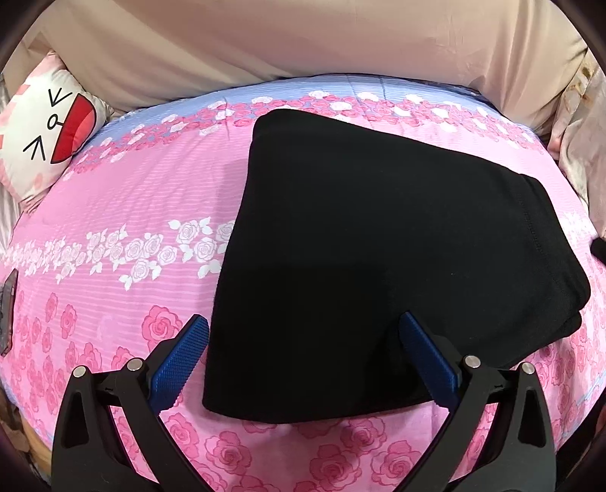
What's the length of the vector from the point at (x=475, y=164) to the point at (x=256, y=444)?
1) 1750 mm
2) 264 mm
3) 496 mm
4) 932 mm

2) 264 mm

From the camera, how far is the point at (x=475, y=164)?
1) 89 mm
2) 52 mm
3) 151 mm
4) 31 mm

3) 151 mm

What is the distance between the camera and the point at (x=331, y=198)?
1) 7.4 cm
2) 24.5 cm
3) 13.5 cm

3) 13.5 cm

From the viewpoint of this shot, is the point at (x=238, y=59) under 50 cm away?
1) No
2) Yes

2) Yes

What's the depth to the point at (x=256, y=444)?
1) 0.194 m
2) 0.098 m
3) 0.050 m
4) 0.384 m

2) 0.098 m

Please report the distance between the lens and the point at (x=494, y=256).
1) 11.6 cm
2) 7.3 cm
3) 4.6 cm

1) 11.6 cm

